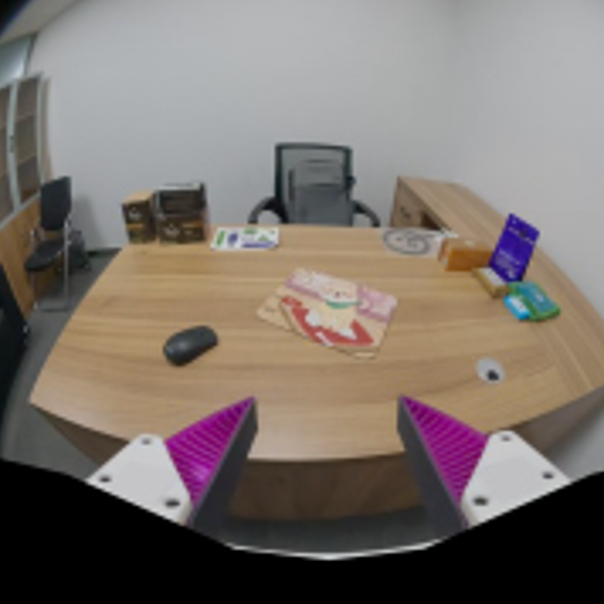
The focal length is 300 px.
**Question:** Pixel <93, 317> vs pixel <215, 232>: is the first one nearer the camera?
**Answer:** yes

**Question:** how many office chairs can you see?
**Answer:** There are two chairs, one behind the desk and one off to the left.

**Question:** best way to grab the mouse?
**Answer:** Close the jaws gently on its two long sides and lift straight up.

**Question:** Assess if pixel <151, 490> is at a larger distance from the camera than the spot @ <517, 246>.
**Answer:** no

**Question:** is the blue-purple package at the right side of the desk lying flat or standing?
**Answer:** standing up, leaning slightly

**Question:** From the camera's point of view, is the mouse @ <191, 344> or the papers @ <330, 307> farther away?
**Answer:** papers

